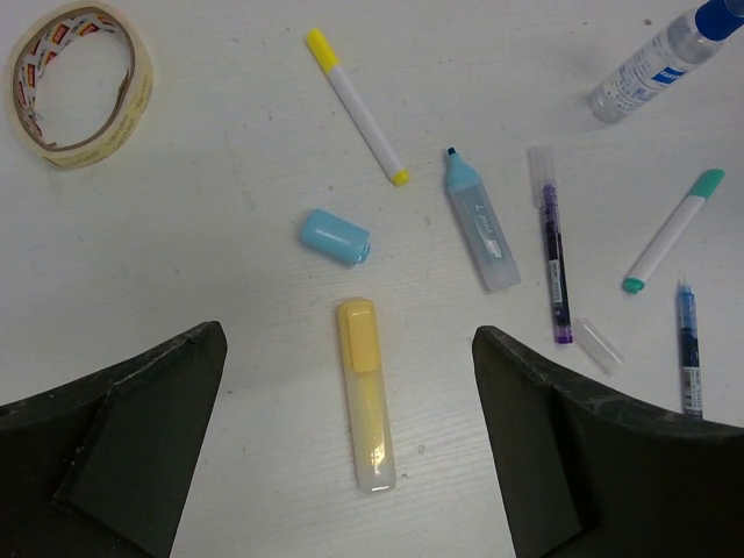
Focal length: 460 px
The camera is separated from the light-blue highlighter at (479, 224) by 30.5 cm.
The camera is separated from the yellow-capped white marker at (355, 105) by 31.4 cm.
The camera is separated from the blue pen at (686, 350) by 32.4 cm.
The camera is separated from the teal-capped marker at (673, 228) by 33.8 cm.
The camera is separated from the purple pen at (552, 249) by 31.7 cm.
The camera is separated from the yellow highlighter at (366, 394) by 28.1 cm.
